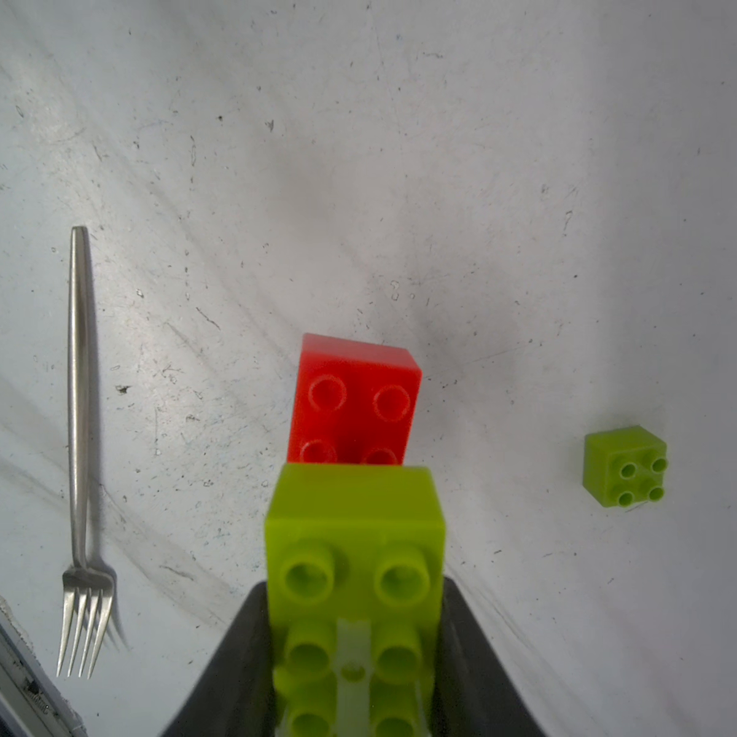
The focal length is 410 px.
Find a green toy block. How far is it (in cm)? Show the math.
Pixel: (352, 523)
Edge pixels: (268, 600), (441, 600)
Span in pixels = 441 - 268 = 173 px
Physical span ≈ 3.2 cm
Depth = focal length * physical span / span in pixels = 410 * 3.2 / 173 = 7.6 cm
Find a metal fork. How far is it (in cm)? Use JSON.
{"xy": [86, 581], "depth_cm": 22.7}
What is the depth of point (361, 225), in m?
0.184
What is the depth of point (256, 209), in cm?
17.9
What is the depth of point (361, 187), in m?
0.179
